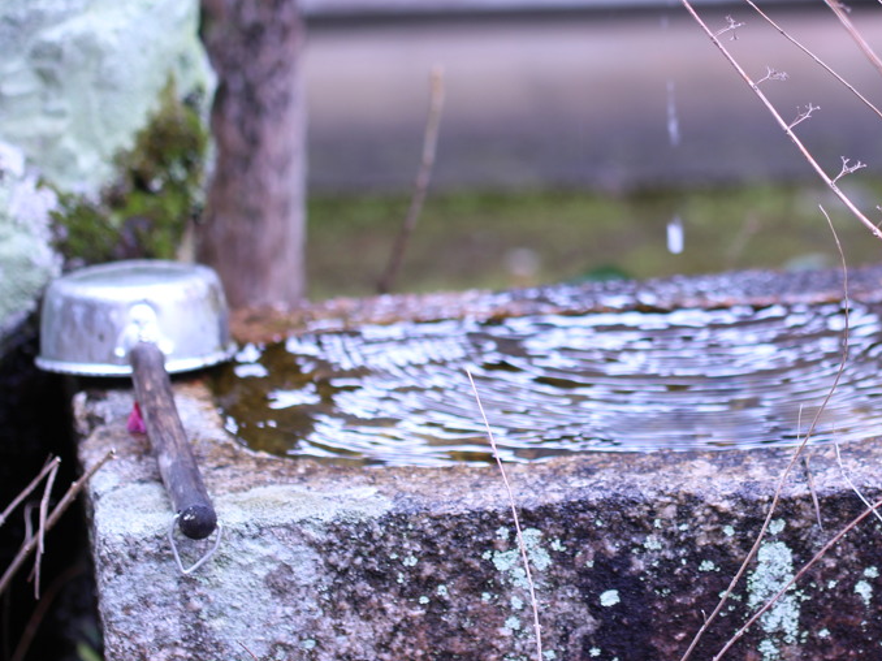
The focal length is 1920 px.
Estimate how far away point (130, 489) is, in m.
1.023
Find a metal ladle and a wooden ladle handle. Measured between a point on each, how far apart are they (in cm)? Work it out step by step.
Metal ladle: at (146, 351), depth ≈ 113.2 cm
Wooden ladle handle: at (171, 441), depth ≈ 104.1 cm
Gap across the image ≈ 5.9 cm
Depth gap = 113.2 - 104.1 = 9.1 cm
Total distance = √(gap across the image² + depth gap²) = √(5.9² + 9.1²) = 10.8 cm
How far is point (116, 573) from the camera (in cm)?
99.0
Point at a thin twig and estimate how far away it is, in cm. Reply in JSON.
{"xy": [419, 184], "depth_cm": 156.0}
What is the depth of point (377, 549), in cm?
100.6
